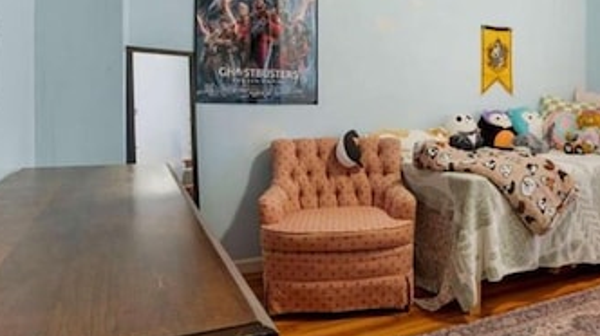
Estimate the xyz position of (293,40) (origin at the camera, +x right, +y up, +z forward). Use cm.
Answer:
(-3, 80, 309)

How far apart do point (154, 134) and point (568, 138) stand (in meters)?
2.67

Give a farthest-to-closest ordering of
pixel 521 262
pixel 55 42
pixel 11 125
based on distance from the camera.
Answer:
pixel 521 262 → pixel 55 42 → pixel 11 125

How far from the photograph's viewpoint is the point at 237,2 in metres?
2.99

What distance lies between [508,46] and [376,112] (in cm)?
130

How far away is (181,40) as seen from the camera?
9.63 feet

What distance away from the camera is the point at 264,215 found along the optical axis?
8.35 ft

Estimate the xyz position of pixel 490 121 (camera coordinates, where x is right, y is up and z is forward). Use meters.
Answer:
(1.37, 0.32, 3.34)

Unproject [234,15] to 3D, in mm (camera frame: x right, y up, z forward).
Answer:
(-374, 911, 2991)

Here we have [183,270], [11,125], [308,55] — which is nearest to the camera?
[183,270]

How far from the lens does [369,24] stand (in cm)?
324

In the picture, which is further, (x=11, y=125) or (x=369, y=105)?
(x=369, y=105)

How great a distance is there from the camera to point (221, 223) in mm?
3125

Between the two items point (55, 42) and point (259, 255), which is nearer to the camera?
point (55, 42)

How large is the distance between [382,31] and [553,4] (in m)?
1.72

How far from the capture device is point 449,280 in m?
2.42

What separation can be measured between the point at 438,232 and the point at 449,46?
1.55 metres

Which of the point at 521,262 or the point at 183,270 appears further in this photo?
the point at 521,262

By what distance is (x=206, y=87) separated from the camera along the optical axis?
3.00 m

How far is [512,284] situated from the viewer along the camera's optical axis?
273cm

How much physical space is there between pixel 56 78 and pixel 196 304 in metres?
1.80

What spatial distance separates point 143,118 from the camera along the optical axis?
9.19 feet

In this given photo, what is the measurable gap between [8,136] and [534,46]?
11.6 ft
